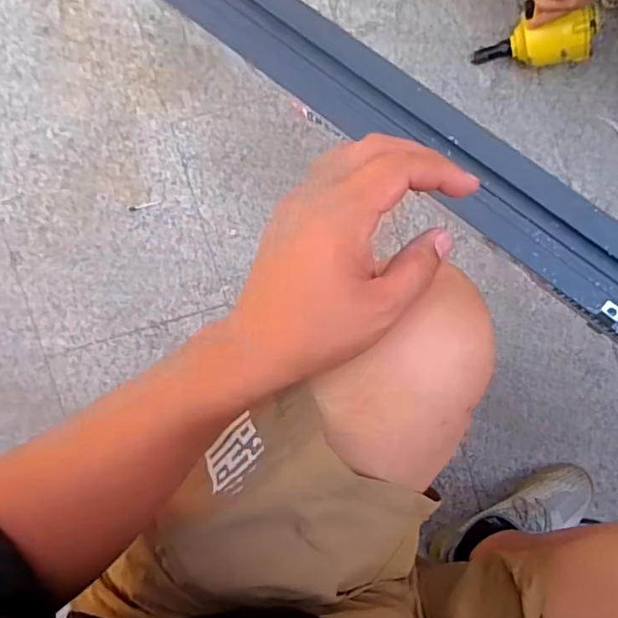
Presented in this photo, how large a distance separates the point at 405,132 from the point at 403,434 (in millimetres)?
375

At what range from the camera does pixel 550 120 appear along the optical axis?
90.6 cm

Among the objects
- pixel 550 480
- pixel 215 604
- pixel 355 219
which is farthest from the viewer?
pixel 550 480

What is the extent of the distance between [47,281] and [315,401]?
0.732 metres

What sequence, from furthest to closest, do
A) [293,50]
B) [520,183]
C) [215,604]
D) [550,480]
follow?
[550,480], [293,50], [520,183], [215,604]

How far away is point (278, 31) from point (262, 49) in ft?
0.085

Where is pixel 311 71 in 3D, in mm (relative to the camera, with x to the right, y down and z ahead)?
(8, -252, 639)

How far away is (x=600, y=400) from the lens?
851 millimetres

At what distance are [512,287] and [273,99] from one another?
19.18 inches

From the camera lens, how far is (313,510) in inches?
13.76

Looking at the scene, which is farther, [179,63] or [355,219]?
[179,63]

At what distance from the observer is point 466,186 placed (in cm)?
30.6

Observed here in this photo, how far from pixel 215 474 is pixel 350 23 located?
2.687 feet

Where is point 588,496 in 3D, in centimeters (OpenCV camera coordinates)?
(46.7, 31.2, 81.6)

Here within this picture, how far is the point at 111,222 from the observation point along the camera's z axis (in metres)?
0.940

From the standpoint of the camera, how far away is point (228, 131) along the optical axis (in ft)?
3.094

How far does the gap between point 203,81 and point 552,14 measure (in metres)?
0.534

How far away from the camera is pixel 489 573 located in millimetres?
460

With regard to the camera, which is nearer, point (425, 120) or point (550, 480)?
point (425, 120)

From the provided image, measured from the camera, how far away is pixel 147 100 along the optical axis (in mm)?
962

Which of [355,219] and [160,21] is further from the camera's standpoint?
[160,21]

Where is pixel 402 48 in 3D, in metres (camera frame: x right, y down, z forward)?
(0.159, -0.415, 0.939)

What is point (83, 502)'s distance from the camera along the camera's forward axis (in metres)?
0.307
